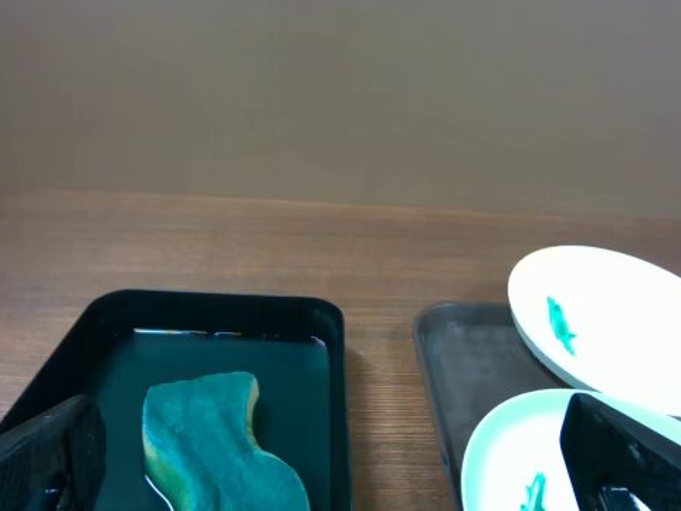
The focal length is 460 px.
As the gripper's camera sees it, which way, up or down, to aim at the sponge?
Down
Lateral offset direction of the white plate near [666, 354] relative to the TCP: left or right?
Right
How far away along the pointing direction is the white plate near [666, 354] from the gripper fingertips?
Roughly 0.231 meters
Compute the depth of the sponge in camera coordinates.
Roughly 0.231 meters
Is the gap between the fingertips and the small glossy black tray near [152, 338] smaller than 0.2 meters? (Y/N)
N
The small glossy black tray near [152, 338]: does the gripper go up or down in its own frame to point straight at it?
Down
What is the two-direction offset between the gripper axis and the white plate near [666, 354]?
0.272 meters right / 0.164 meters down
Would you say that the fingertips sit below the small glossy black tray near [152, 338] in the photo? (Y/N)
Y
